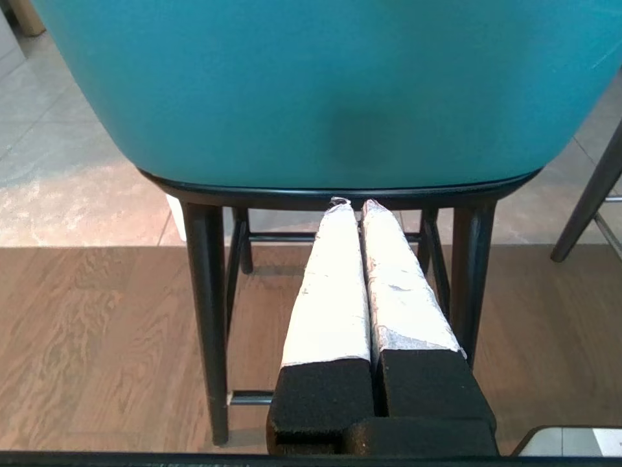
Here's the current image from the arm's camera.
How big is the depth gap between the point at x=57, y=234 and the point at x=236, y=329 (centimetres)? Return JSON.
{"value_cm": 21.7}
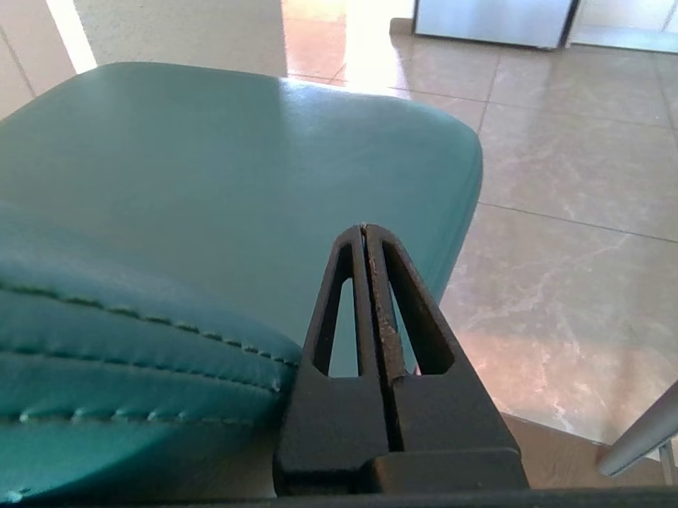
How big is the depth gap between the point at x=537, y=193 and the point at x=328, y=422 (centimetres)? Return JSON.
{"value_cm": 122.0}
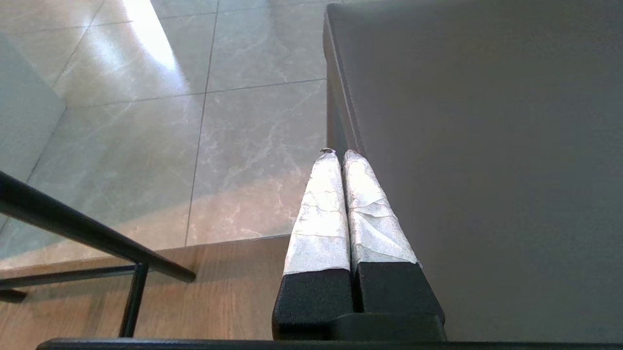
How big is the depth gap between the point at x=227, y=134 and the point at x=421, y=109 (centimetres)? Return JSON.
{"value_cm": 75.1}
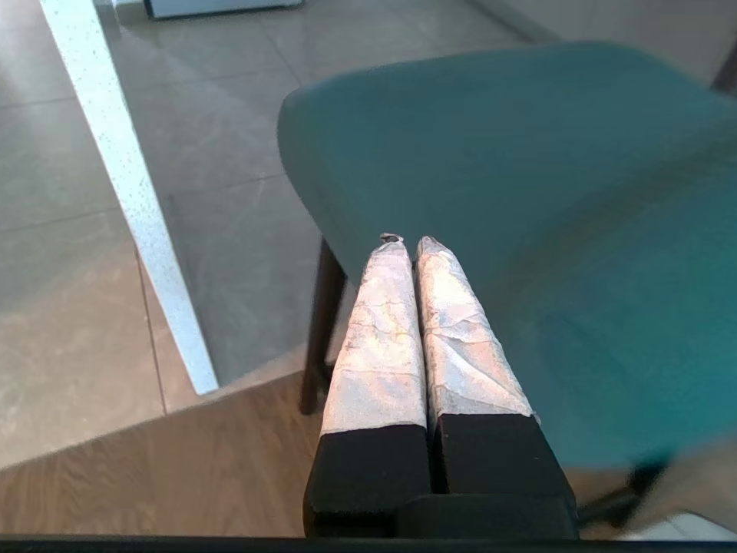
How big is the depth gap between the point at x=378, y=38 and the point at x=239, y=453 (centimetres)? Return JSON.
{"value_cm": 119.2}
